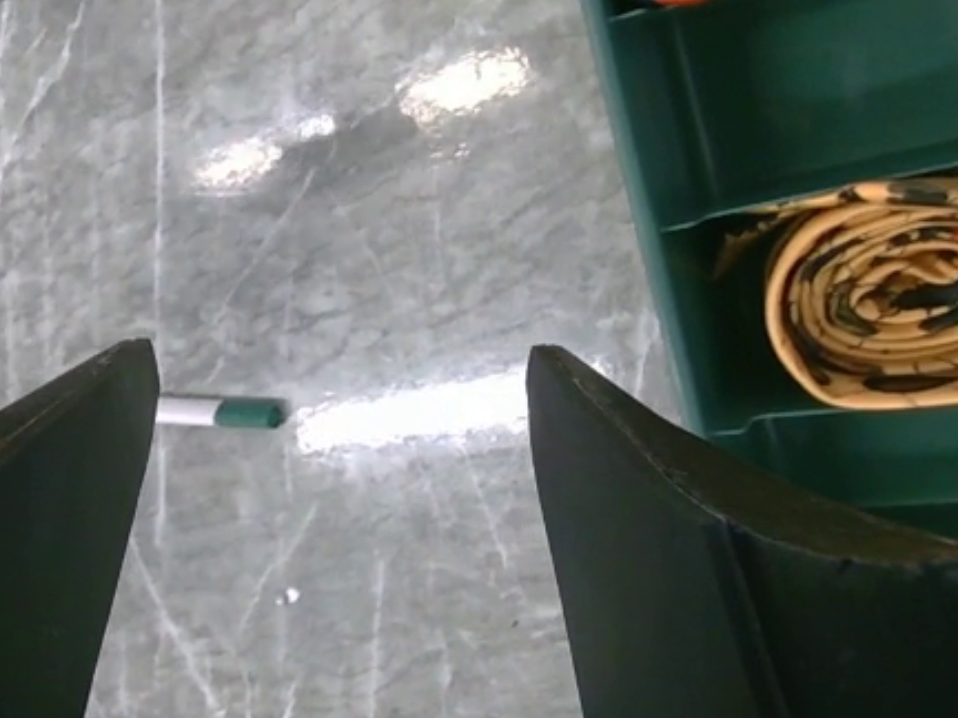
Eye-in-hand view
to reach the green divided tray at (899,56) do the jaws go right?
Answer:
yep
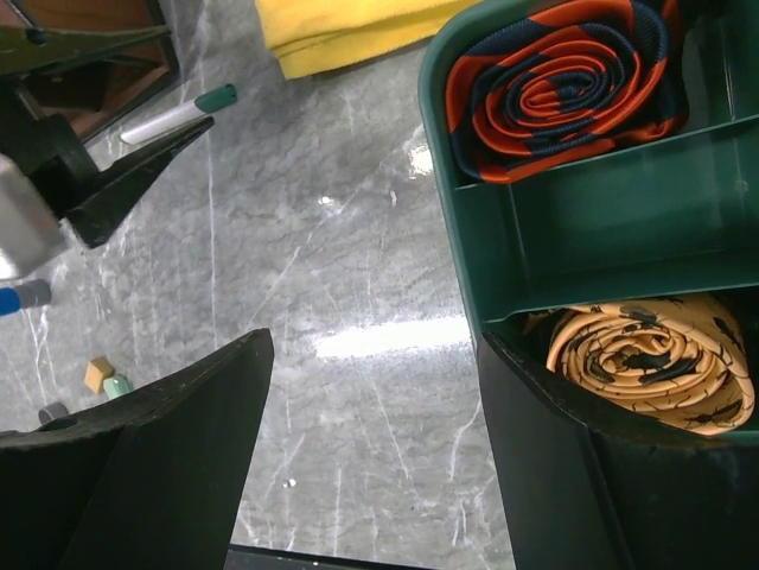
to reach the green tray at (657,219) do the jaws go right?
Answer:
yep
